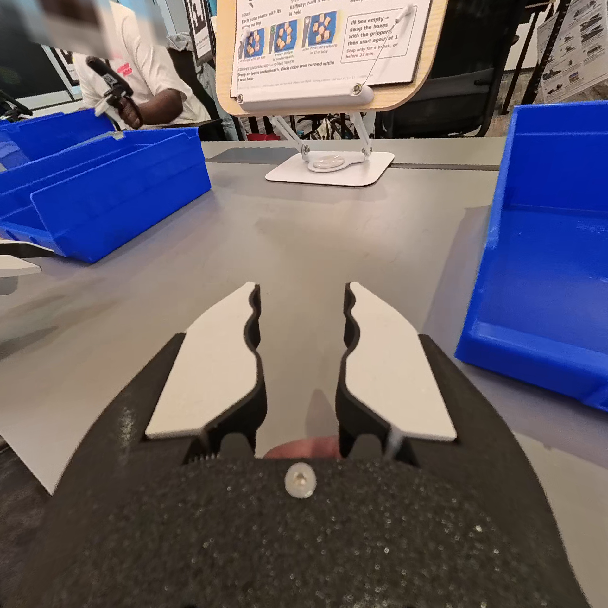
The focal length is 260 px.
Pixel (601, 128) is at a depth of 9.9 inches.
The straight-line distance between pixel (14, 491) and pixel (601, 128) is 25.4 inches.
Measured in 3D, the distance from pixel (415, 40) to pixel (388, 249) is 9.5 inches.
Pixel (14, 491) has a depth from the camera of 8.8 inches.
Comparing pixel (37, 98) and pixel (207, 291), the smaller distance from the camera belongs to pixel (207, 291).
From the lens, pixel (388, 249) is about 11.7 inches away.
